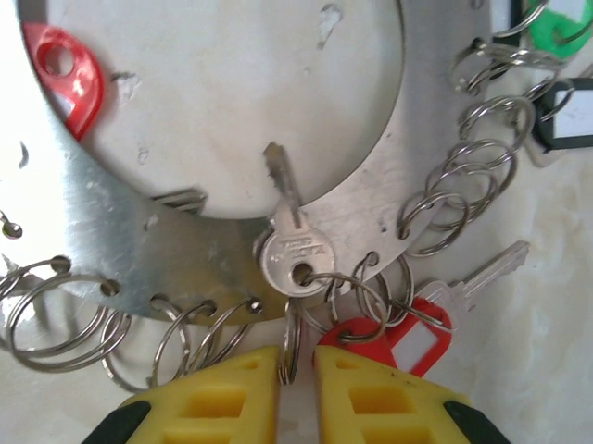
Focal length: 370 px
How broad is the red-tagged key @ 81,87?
0.012 m.
